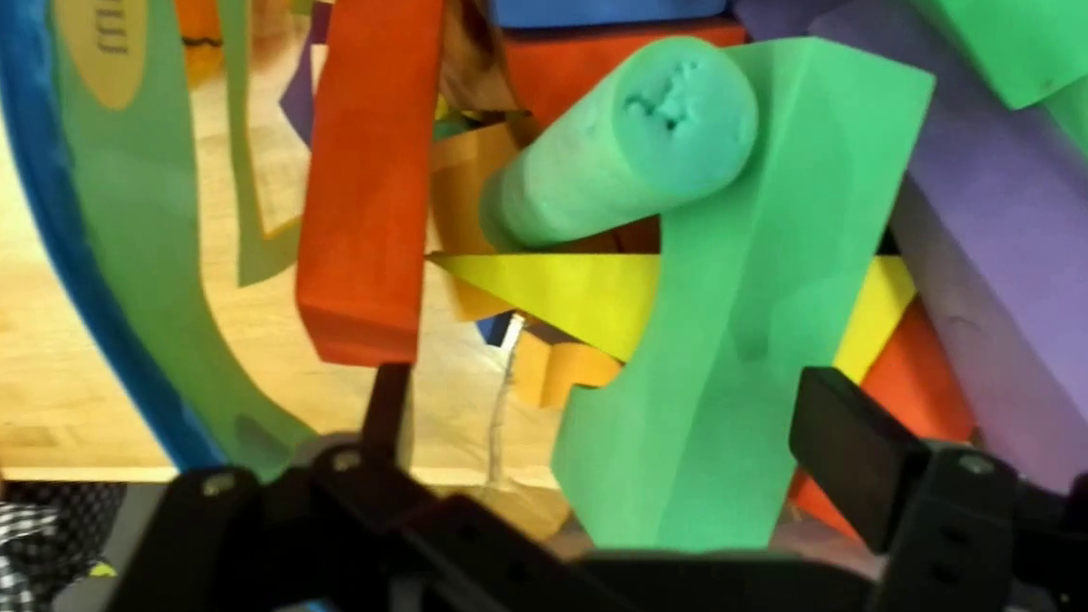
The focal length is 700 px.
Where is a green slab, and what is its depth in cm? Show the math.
Position in the image: (674, 463)
Edges: (661, 272), (840, 337)
Size in the image = √((840 − 661)² + (337 − 272)²) = 190 px
Real size ≈ 5.0 cm
Depth = focal length × real size ÷ size in the image = 700 × 5.0 ÷ 190 = 18.4 cm
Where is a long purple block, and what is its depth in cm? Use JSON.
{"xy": [993, 201], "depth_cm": 18.8}
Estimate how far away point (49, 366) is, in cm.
62.8
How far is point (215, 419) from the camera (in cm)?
19.1
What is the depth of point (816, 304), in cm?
17.9
